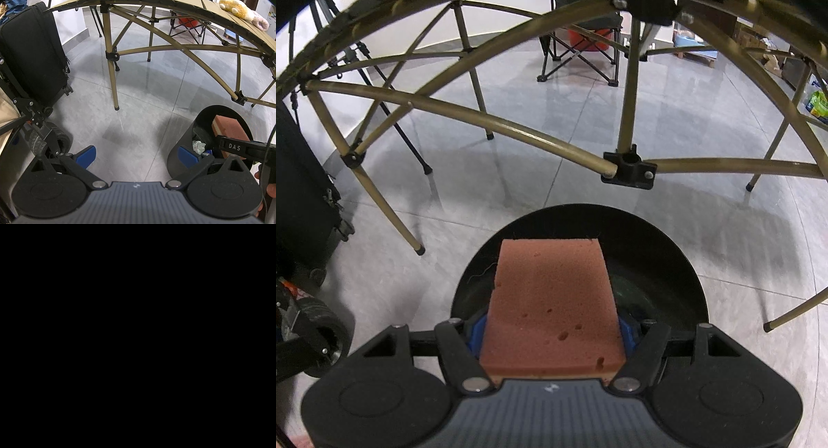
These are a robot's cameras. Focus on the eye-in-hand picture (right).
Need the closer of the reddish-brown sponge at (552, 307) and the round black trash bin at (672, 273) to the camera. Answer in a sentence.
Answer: In the comparison between the reddish-brown sponge at (552, 307) and the round black trash bin at (672, 273), the closer to the camera is the reddish-brown sponge.
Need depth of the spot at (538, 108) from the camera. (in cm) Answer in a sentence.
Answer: The camera sees the spot at (538, 108) at a depth of 81.5 centimetres.
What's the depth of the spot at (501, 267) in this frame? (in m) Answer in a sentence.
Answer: In camera coordinates, the spot at (501, 267) has a depth of 0.147 metres.
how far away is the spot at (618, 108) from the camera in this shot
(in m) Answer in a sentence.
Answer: The spot at (618, 108) appears at a camera distance of 0.797 metres.
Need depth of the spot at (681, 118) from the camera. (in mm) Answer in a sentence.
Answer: The range from the camera to the spot at (681, 118) is 768 millimetres.
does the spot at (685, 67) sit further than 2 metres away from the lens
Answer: No
